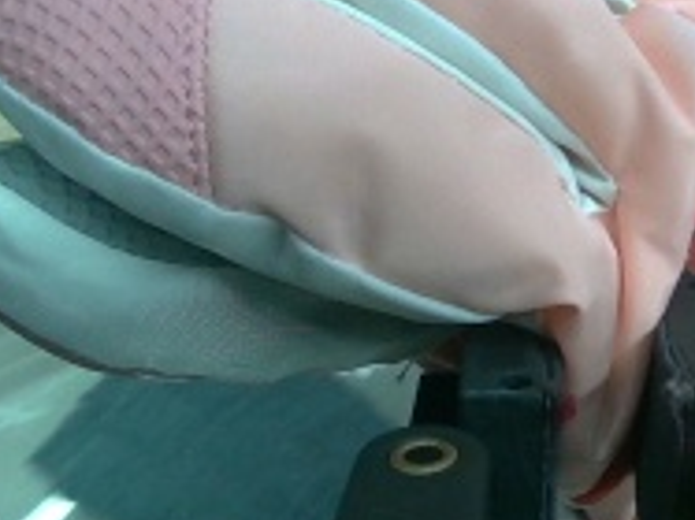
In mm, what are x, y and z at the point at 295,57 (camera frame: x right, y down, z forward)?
(-4, -17, 70)

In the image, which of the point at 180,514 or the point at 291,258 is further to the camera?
the point at 180,514

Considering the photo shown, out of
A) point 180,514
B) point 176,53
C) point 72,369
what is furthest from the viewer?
point 72,369

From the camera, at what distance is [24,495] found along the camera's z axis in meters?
0.29

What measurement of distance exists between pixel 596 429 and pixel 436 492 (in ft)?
0.10

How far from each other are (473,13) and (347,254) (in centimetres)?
2.5

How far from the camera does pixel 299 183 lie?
0.07m

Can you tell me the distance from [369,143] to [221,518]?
0.25 meters

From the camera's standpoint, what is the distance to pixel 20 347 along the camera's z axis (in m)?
0.32

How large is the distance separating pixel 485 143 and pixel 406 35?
1.2 centimetres

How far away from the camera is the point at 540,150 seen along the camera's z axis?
7.6cm

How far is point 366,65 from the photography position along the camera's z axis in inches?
2.81

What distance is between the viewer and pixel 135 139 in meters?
0.07

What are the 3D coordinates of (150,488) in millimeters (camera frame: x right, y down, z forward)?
(-67, 80, 297)

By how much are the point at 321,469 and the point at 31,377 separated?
0.11 metres

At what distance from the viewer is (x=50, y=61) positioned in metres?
0.07

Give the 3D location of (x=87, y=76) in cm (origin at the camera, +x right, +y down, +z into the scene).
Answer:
(-2.0, -1.4, 6.9)

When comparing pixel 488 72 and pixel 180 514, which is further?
pixel 180 514

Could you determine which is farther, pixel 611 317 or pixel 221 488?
pixel 221 488

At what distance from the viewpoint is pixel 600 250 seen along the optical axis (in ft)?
0.26

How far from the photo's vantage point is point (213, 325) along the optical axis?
0.08m

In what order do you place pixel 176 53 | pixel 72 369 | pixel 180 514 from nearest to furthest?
1. pixel 176 53
2. pixel 180 514
3. pixel 72 369
